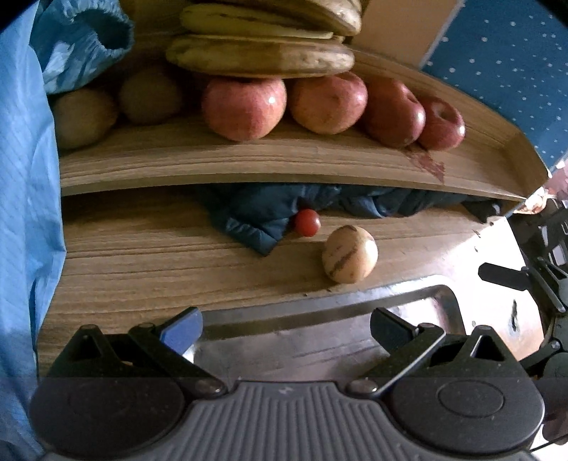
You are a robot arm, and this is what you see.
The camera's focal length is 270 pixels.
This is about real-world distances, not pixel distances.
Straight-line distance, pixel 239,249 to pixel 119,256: 11.0 cm.
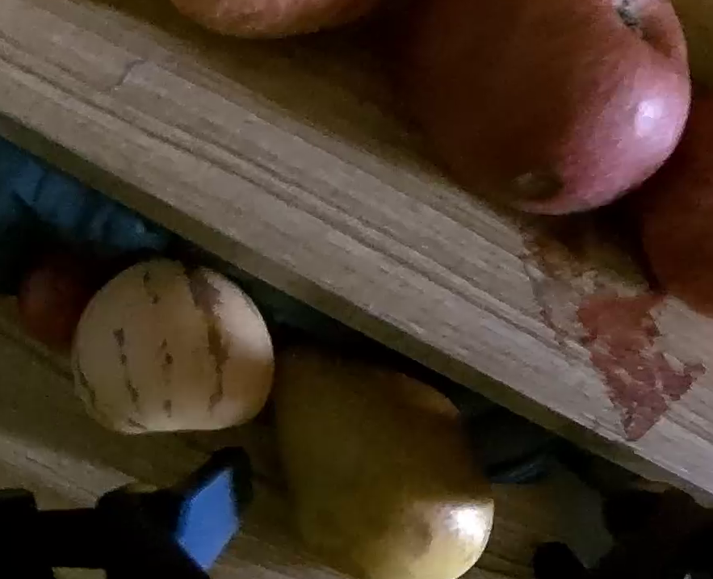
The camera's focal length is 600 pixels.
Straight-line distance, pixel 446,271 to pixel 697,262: 6.3 cm.
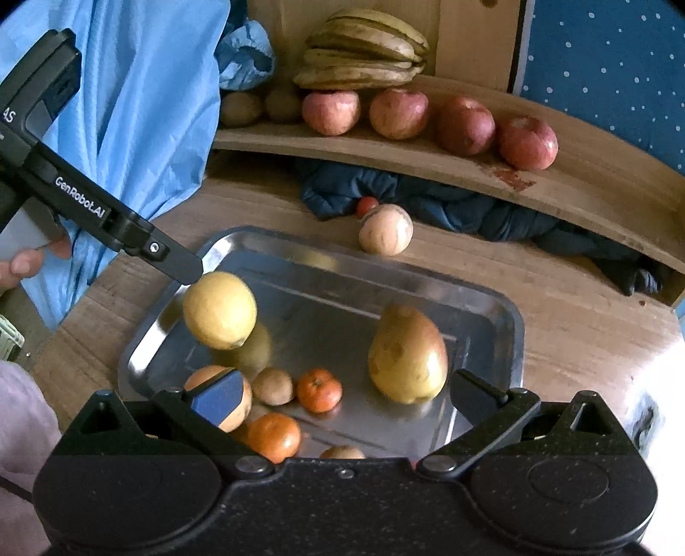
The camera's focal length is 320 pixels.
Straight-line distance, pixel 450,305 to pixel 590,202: 20.5 cm.
